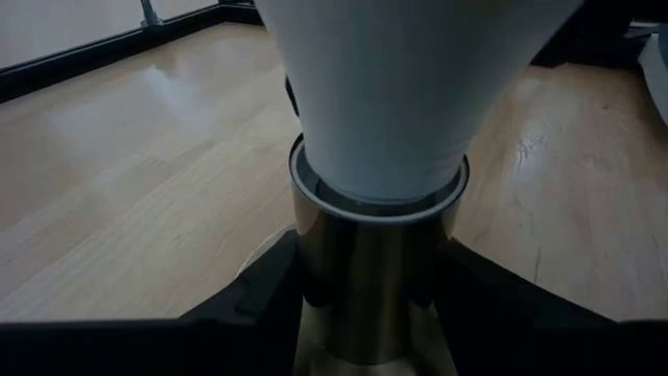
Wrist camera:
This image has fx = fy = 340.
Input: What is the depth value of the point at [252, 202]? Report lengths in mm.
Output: 177 mm
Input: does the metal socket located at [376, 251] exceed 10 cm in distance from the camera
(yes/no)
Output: no
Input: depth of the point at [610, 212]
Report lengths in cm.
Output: 15.0 cm
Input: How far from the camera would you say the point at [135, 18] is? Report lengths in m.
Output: 0.422 m
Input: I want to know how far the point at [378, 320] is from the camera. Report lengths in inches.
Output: 3.5 in
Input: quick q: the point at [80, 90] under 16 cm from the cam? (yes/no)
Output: no
